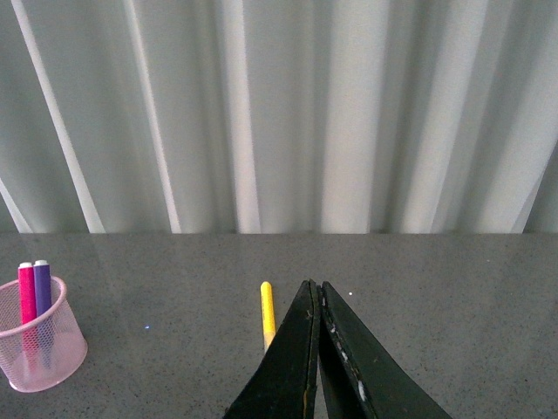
- sensor-to-point (118,319) distance: 19.0in
- measured depth of point (244,354): 16.8in
- estimated 3D distance, point (171,270) to point (361,283): 12.2in
